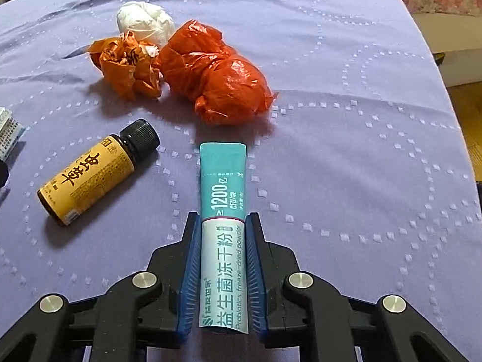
teleop here, will the amber bottle near x=95, y=174 fit between the pads at 0.42 inches open?
Options: No | Yes
=> No
Next, the distance between the white wad near x=144, y=21 and the teal-and-white sachet near x=223, y=224.
Options: 49.1 inches | 13.0 inches | 25.2 inches | 6.7 inches
=> 6.7 inches
